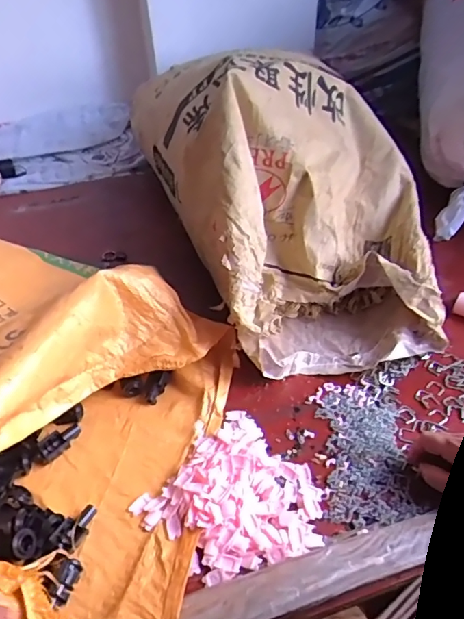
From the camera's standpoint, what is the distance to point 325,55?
3.705 ft

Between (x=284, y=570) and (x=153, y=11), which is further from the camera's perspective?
(x=153, y=11)

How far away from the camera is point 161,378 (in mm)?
623

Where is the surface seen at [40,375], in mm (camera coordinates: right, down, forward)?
(-186, 64, 470)

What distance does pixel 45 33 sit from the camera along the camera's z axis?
3.722 ft

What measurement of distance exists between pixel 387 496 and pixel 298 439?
113mm

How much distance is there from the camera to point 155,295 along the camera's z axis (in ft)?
1.990

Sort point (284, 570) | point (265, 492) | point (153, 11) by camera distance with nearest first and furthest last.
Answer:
1. point (284, 570)
2. point (265, 492)
3. point (153, 11)

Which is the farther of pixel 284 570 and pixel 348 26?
pixel 348 26

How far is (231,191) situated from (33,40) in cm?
87.8

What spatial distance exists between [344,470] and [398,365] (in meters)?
0.168

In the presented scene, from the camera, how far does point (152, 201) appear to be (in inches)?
42.28

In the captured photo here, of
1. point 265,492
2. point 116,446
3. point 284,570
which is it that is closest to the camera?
point 284,570

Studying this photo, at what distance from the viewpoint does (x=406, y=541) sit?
1.520 feet

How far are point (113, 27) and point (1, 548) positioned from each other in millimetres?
1074

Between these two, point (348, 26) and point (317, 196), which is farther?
point (348, 26)

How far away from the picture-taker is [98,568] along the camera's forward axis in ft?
1.552

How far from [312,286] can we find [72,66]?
0.900 metres

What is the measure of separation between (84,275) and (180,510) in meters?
0.391

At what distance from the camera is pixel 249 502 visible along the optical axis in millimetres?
494

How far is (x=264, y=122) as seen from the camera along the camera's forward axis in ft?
2.163

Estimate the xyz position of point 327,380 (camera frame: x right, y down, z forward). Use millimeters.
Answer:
(124, 92, 631)

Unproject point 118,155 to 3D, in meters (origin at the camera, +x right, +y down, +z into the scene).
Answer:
(-0.263, -0.355, 1.120)
